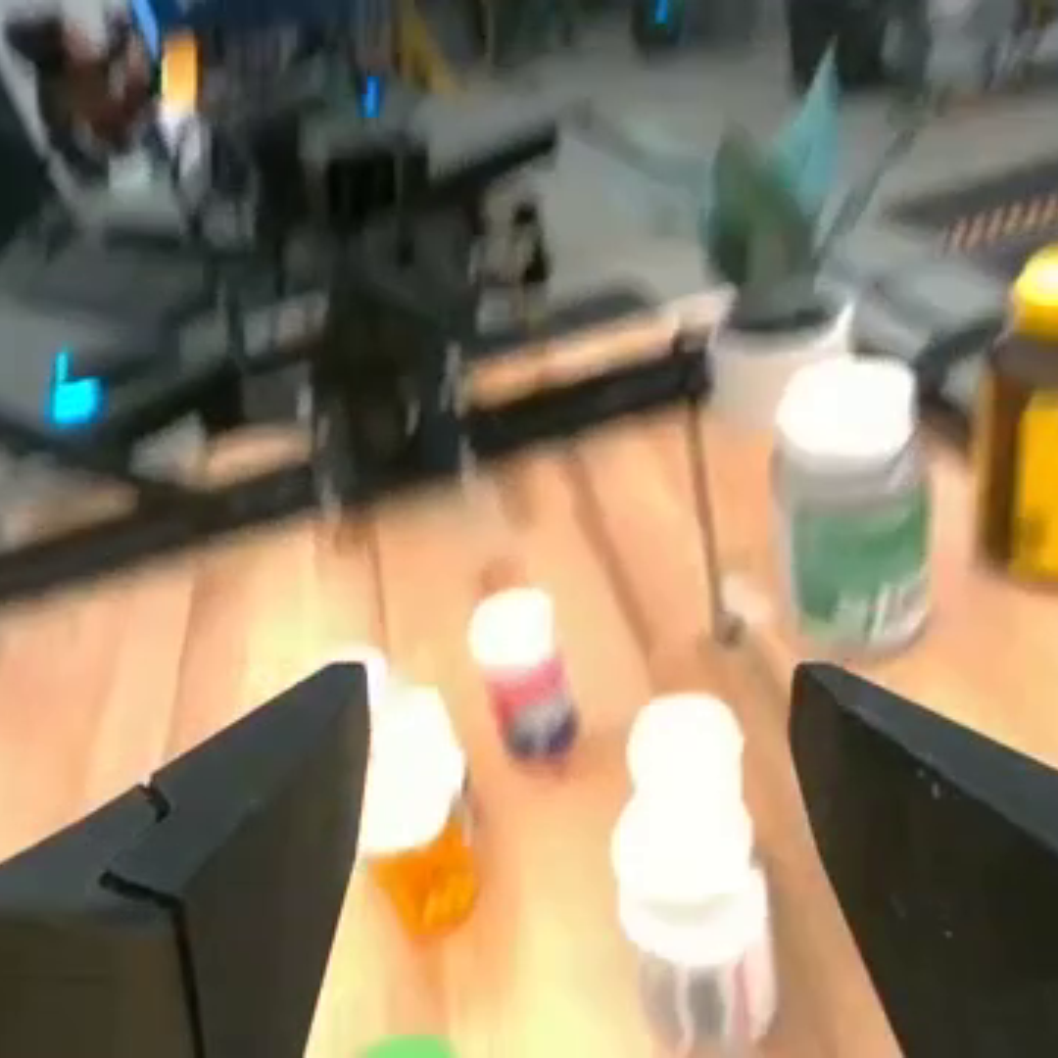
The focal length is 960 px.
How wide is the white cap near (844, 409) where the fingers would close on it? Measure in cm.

about 5 centimeters

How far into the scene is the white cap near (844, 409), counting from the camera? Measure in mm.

about 372 millimeters

